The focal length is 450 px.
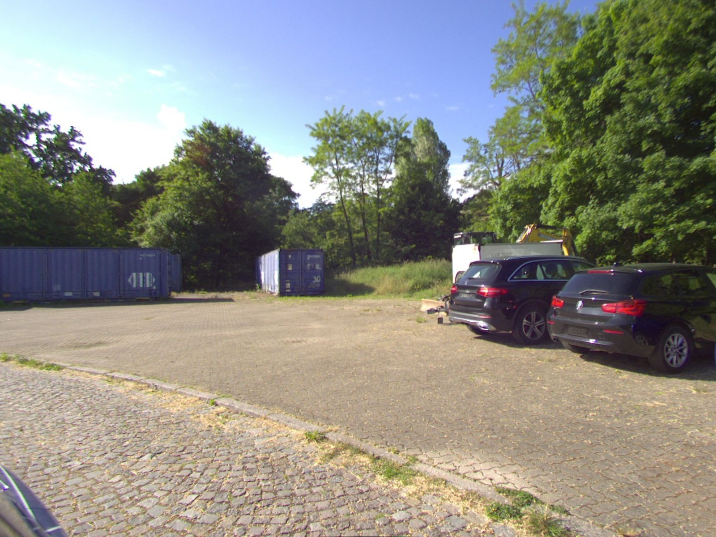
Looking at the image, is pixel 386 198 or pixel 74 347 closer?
pixel 74 347

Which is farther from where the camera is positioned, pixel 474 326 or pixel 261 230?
pixel 261 230

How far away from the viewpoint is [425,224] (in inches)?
1517

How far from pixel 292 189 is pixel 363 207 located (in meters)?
28.0

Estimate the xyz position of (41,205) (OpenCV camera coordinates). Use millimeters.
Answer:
(-27366, -5283, 39453)

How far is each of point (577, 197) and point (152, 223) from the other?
30.1 metres

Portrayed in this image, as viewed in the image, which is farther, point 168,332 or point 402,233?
point 402,233

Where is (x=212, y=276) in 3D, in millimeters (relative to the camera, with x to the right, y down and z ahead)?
(-14465, 754, 44833)

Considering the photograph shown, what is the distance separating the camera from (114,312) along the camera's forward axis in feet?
55.2

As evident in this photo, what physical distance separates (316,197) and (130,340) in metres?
31.0

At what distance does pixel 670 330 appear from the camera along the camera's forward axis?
569cm

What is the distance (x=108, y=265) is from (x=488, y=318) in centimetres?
2006

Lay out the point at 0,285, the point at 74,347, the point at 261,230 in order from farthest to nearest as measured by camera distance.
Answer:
the point at 261,230 → the point at 0,285 → the point at 74,347

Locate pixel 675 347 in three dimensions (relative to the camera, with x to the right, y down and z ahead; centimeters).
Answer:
(415, 100, 571)

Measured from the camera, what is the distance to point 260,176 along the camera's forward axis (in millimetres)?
38774

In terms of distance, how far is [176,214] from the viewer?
36.0 metres

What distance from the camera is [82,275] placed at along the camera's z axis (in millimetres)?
21544

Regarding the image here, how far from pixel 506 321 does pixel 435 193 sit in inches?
1332

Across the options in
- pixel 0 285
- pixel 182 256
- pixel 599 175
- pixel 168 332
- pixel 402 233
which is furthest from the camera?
pixel 402 233

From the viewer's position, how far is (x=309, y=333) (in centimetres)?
1060

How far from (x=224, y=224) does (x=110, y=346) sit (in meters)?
39.3

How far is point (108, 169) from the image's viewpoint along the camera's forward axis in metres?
73.5

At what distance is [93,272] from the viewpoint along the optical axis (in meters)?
21.7
